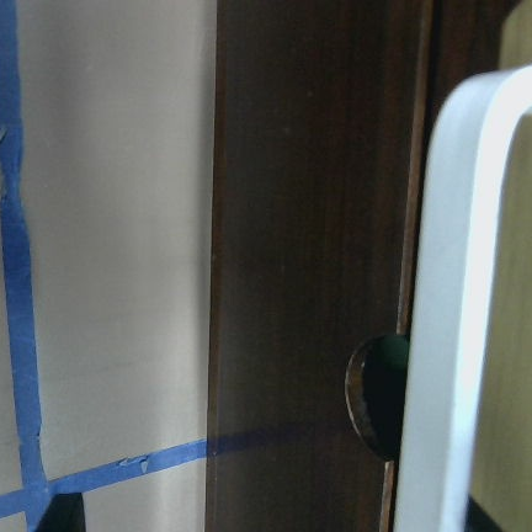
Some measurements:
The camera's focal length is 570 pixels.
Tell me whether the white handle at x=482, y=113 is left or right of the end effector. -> right
